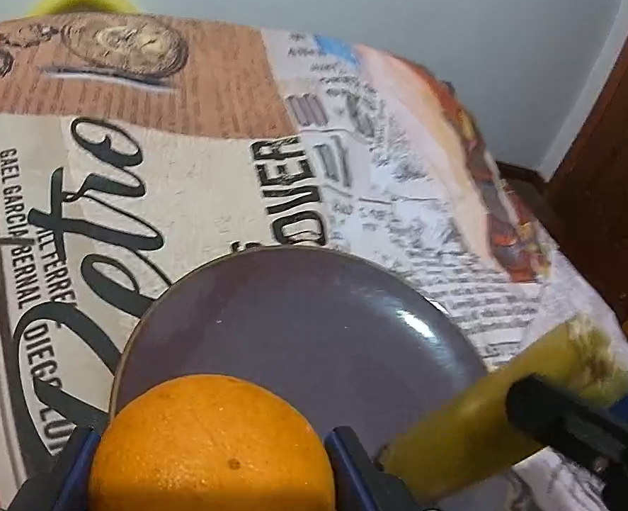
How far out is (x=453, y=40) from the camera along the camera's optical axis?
1.37 meters

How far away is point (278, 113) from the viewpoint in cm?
37.9

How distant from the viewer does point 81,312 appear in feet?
0.62

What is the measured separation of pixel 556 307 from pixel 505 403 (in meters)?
0.26

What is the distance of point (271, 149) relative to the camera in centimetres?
34.4

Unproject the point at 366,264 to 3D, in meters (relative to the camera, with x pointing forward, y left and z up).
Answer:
(0.249, -0.030, -0.004)

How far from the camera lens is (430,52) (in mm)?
1384

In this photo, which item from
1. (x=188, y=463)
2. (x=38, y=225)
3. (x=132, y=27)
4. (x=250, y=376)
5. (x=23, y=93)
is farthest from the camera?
(x=132, y=27)

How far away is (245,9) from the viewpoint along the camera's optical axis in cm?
108.2

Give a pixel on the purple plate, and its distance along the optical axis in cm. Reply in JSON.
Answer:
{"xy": [328, 320], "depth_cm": 22.4}

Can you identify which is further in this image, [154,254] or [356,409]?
[154,254]

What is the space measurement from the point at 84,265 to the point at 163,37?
312 mm

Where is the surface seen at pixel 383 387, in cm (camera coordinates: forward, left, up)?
(21.1, -3.7, -6.4)

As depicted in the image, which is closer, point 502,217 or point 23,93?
point 23,93

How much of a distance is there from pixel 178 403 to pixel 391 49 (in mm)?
1471

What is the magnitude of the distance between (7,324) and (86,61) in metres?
0.27

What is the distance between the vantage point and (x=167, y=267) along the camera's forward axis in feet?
0.78

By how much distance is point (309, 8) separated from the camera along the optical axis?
114.5 centimetres
